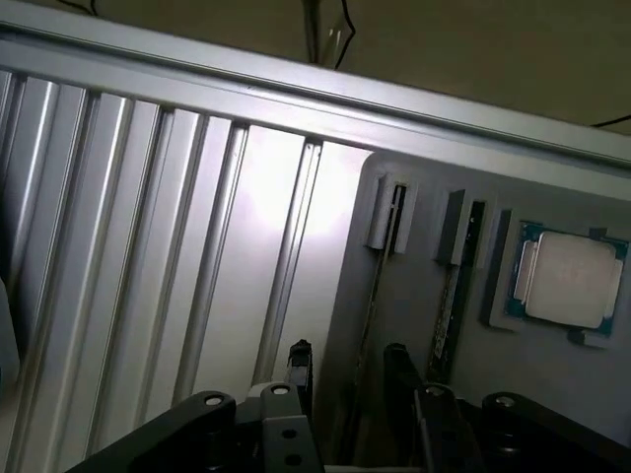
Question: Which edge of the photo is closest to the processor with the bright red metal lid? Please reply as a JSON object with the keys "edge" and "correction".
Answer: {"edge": "right", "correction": "The processor's metal lid is silver-grey, not bright red."}

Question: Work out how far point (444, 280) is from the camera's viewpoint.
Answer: 19.6 cm

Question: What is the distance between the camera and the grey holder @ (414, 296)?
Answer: 19.6 cm

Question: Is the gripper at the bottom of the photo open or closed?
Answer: It is open.

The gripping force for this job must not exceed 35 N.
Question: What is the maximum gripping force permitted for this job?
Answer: 35 N

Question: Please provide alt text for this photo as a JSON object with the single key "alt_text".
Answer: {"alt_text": "A view past black gripper fingers of a grooved metal surface beside a grey fixture that holds electronic components."}

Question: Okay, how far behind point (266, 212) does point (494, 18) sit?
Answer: 85.9 cm

